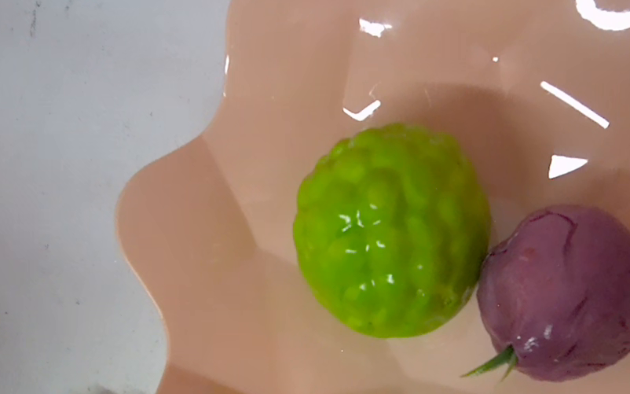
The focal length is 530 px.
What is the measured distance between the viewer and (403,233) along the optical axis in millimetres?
170

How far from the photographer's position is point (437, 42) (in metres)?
0.22

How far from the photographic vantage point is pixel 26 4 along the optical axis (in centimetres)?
38.1

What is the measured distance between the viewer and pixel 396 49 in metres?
0.23

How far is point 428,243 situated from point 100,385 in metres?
0.21

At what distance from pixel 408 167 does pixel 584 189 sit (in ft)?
0.26

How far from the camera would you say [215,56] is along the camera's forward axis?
31.3 centimetres

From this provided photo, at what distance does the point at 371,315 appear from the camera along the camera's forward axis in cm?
18.4

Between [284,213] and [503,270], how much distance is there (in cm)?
11.1

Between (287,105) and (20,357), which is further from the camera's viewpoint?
(20,357)

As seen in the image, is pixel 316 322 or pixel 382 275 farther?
pixel 316 322

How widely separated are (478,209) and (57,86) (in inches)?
10.77

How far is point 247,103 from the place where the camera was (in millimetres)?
238

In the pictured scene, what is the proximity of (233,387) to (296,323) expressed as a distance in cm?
3.9

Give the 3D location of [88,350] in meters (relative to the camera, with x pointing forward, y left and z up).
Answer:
(0.296, 0.120, -0.080)

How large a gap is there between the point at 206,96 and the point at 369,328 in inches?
6.61

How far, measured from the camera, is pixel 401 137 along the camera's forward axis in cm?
18.3

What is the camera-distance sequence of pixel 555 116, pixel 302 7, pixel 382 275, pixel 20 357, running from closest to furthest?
pixel 382 275 < pixel 555 116 < pixel 302 7 < pixel 20 357

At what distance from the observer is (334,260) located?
0.18 meters

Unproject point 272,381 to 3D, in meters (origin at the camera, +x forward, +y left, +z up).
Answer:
(0.227, 0.018, -0.076)

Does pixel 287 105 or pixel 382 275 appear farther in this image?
pixel 287 105

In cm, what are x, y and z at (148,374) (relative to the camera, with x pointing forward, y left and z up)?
(27.7, 8.5, -8.8)

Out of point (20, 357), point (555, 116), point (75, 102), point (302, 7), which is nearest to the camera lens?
point (555, 116)
